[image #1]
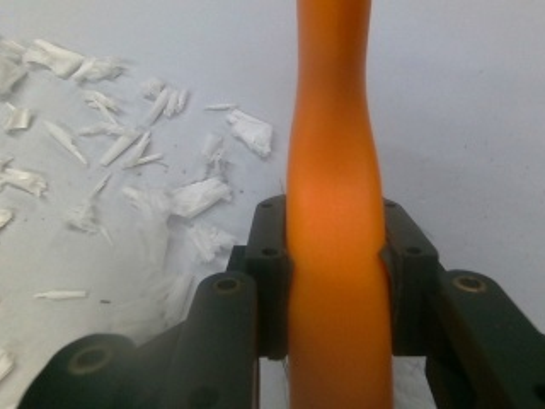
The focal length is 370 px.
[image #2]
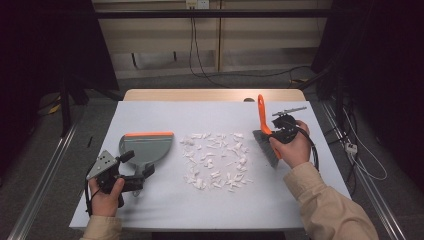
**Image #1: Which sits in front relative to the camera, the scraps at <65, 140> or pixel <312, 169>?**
pixel <312, 169>

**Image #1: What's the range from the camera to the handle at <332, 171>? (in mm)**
87 millimetres

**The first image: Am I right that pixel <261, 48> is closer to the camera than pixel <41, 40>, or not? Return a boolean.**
true

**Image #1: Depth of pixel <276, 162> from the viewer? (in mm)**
195 millimetres

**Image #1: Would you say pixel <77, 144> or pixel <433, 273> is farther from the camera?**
pixel <77, 144>

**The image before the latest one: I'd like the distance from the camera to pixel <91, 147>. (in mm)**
219 millimetres

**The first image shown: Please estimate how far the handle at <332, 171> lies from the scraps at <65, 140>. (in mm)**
197 millimetres

